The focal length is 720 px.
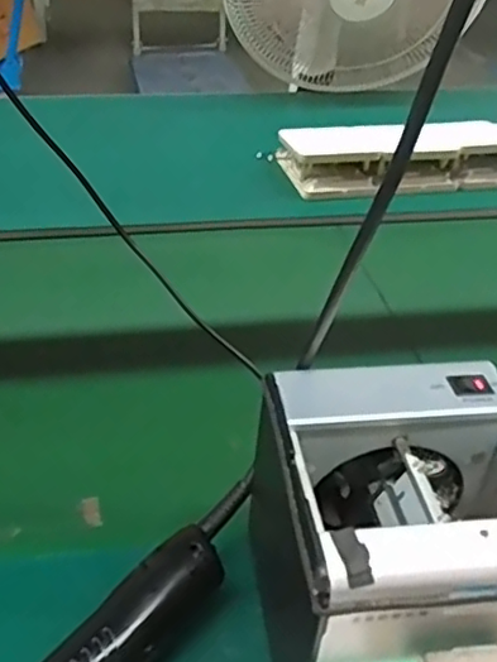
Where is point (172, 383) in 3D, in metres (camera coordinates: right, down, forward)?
(-0.065, 0.043, 0.613)

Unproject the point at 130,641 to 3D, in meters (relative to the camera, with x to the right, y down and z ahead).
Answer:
(-0.061, 0.157, 0.386)

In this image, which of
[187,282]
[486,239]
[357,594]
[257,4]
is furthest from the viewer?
[257,4]

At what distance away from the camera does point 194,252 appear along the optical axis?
0.814m

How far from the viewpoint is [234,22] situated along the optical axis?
1.096 m

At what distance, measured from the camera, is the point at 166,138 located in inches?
43.90

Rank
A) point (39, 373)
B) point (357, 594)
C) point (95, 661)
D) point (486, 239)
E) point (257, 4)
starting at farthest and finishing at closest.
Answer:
point (257, 4)
point (486, 239)
point (39, 373)
point (95, 661)
point (357, 594)

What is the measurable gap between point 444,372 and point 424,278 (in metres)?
0.531

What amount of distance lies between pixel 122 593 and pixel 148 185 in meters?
0.814

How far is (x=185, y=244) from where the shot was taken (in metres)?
0.811

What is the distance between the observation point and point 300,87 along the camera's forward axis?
1.233 meters

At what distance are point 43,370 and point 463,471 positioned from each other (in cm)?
35.2

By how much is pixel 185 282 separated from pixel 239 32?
53.2cm

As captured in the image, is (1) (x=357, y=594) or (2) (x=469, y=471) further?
(2) (x=469, y=471)

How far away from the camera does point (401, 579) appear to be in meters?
0.303

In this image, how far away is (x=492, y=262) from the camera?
2.951 feet

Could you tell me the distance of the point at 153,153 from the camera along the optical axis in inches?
44.08

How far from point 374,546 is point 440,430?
9.5 cm

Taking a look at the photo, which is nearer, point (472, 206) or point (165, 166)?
point (472, 206)

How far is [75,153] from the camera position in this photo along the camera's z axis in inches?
41.98

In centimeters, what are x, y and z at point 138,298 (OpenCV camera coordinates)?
(-11.3, -3.4, 72.8)

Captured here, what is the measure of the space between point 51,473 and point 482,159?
2.177 feet

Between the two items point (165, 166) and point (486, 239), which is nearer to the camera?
point (486, 239)
